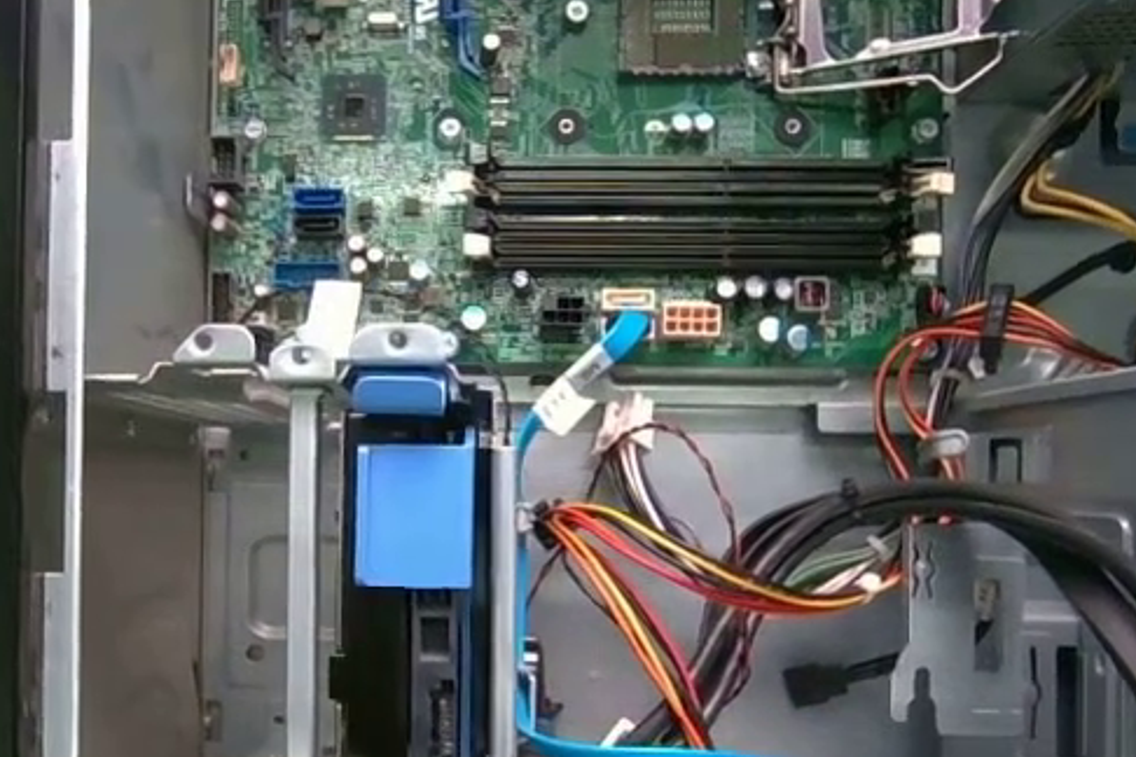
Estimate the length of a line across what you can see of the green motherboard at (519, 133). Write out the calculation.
Real size ≈ 24.2 cm
Edges: (216, 133), (943, 133)
Apparent size = 943 - 216 = 727 px
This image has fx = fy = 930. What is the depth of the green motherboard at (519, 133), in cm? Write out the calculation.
Depth = focal length * real size / apparent size = 930 * 24.2 / 727 = 31.0 cm
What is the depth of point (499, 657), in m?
0.178
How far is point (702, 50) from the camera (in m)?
0.306
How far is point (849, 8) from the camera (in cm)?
30.5
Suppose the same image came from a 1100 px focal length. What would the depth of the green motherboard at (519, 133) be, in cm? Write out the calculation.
Depth = focal length * real size / apparent size = 1100 * 24.2 / 727 = 36.6 cm
